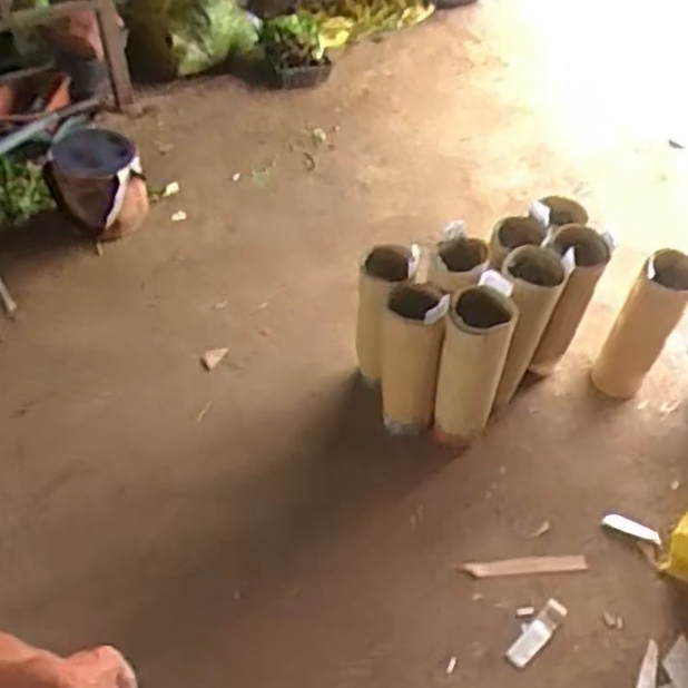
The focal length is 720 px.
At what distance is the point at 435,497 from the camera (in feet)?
5.64

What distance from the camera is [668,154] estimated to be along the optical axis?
94.44 inches

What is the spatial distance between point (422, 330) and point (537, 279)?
10.28 inches

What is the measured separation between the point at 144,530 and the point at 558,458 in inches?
39.26

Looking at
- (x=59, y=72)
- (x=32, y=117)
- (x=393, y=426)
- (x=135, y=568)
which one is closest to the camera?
(x=135, y=568)

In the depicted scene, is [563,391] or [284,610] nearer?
[284,610]

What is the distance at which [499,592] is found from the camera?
5.144 ft

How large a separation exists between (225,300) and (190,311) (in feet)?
0.34

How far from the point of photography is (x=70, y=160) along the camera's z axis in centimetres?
219.1

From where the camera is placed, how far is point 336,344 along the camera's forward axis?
6.367 ft

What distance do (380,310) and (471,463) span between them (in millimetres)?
453

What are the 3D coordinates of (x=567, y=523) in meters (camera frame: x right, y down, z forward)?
(0.523, 0.421, 1.686)

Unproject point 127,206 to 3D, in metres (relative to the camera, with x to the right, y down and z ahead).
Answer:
(-0.674, -0.428, 2.241)

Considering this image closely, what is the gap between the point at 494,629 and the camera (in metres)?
1.51

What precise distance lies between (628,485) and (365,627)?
2.366 ft

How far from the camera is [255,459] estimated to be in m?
1.79

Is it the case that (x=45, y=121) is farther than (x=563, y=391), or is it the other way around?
(x=45, y=121)

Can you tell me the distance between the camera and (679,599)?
5.114 ft

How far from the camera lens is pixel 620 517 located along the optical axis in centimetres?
168.0

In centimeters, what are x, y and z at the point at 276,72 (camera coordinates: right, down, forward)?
(-25.7, -103.5, 274.8)

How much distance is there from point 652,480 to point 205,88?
6.734 ft

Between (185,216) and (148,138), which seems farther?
(148,138)

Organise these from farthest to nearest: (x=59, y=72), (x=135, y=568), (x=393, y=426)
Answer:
(x=59, y=72) → (x=393, y=426) → (x=135, y=568)
